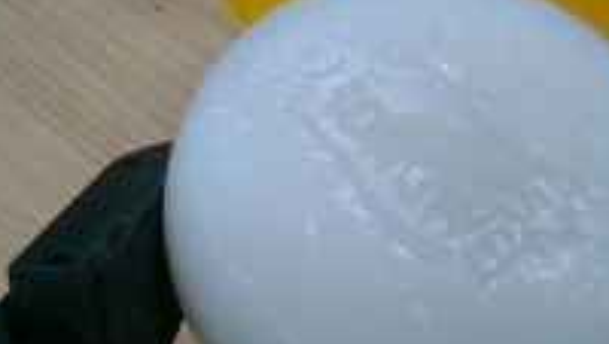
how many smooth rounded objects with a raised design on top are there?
there's just one.
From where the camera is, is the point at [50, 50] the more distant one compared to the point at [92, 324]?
Yes.
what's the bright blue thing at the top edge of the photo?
it's yellow, not blue, and too cut off to name.
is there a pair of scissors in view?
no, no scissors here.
